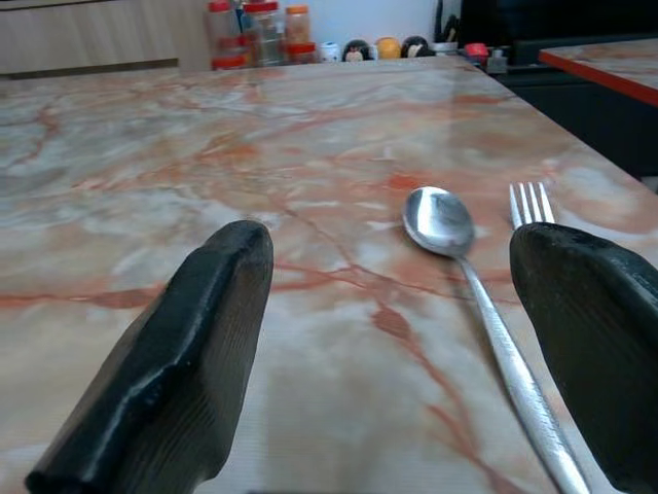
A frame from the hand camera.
What is the distance between the camera and the spoon at <442, 220> (centimeters)? -> About 21.6 cm.
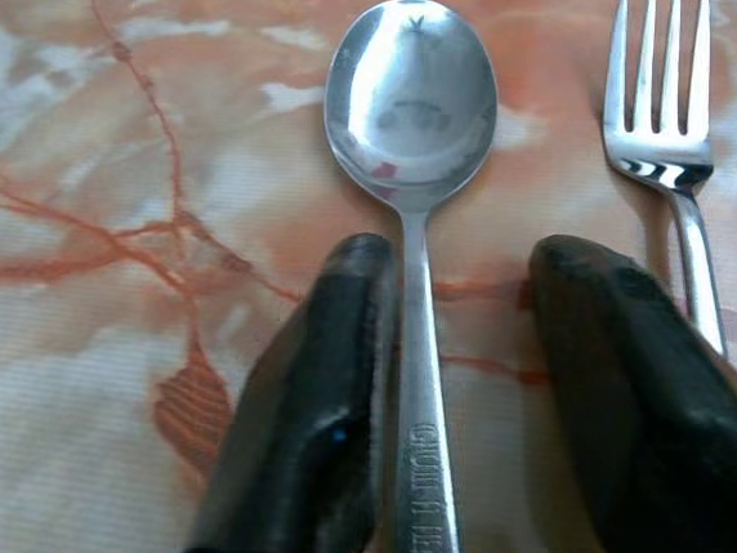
What is the distance between the camera and the fork at <666, 111> (centimeters)? -> About 11.4 cm.
